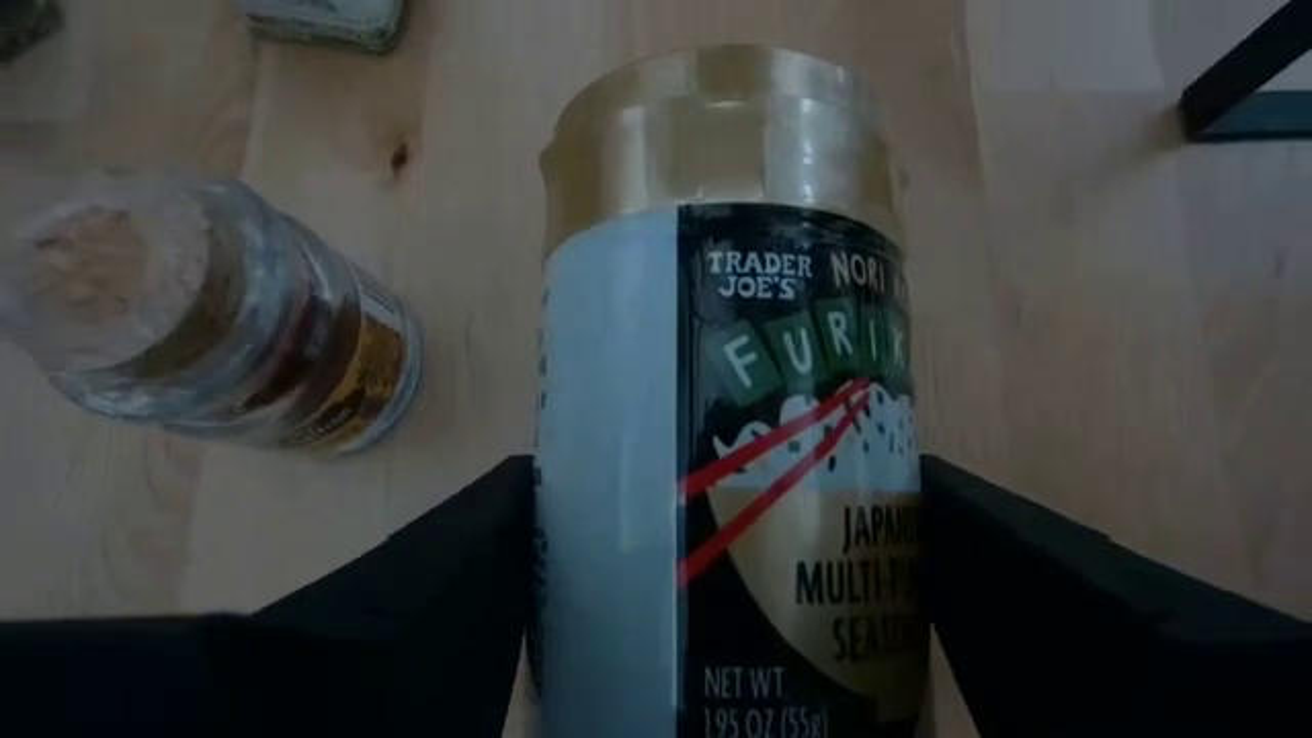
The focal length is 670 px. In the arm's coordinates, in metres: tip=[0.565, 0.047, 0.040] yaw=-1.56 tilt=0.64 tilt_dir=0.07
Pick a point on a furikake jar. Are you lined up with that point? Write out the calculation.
Furikake jar: at (716, 443)
Where the gripper would land, going straight down: (726, 483)
Gap right in the image ≈ -0.002 m
Gap up in the image ≈ 0.001 m
Image right, in the arm's axes = (cos(yaw), sin(yaw)) = (cos(-1.56), sin(-1.56)) = (0.011, -1.000)
Image up, in the arm's axes = (-sin(yaw), cos(yaw)) = (1.000, 0.011)
Move = gap right × image right + gap up × image up = -0.002 × (0.011, -1.000) + 0.001 × (1.000, 0.011) = (0.001, 0.002) m
Goal = tip + move = (0.565, 0.047) + (0.001, 0.002) = (0.566, 0.049) m
Distance to move = √(0.001² + 0.002²) = 0.002 m
Lined up (within 0.02 m)? 0.002 < 0.02, so yes
